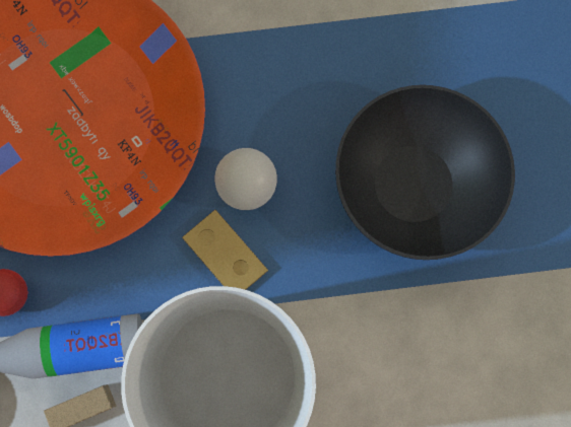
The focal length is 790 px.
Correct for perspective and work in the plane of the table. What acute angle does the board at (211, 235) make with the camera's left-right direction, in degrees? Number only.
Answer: 49
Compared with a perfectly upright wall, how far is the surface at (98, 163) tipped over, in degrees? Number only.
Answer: 90
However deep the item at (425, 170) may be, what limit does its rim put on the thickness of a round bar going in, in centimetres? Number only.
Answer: 15
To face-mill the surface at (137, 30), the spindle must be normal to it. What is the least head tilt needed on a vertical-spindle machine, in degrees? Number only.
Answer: 24
